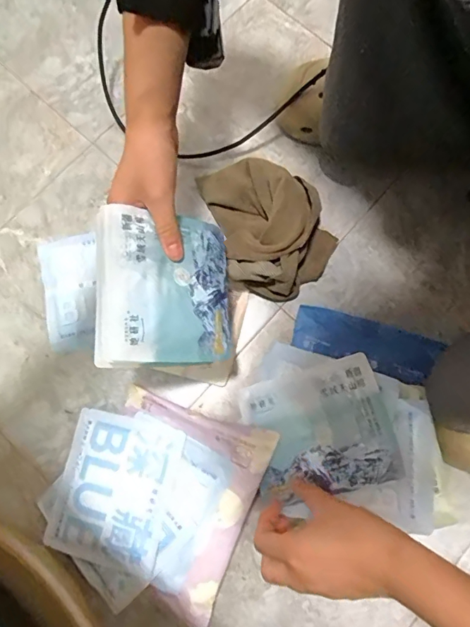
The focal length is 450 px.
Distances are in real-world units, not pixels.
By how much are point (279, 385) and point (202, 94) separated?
0.37 meters

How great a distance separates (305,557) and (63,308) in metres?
0.34

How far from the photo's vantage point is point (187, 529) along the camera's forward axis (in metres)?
0.41

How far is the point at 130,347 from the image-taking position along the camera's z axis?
35.4cm

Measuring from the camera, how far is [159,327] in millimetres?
369

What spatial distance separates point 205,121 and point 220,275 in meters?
0.24

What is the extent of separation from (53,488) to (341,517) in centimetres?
28.5

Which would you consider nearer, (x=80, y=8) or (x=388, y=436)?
(x=388, y=436)

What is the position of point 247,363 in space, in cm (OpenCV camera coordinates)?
(1.3, 5.5, 48.3)

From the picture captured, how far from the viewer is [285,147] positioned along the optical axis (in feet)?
1.74

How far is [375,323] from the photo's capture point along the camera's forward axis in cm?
49.1

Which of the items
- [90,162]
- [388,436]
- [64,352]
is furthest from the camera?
[90,162]

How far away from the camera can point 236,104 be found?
551mm

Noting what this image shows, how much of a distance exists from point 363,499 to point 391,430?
6.6cm

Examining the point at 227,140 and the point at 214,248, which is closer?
the point at 214,248

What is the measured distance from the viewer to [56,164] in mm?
529

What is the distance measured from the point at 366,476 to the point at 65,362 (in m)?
0.32

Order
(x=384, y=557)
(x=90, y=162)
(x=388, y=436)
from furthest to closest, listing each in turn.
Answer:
(x=90, y=162)
(x=388, y=436)
(x=384, y=557)

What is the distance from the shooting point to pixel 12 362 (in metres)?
0.48

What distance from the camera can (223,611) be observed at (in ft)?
1.42

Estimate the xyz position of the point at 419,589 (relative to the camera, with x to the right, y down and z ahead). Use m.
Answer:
(0.118, 0.176, 0.284)

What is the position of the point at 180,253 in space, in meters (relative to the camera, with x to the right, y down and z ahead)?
(-0.048, -0.052, 0.388)

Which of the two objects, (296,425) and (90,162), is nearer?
(296,425)
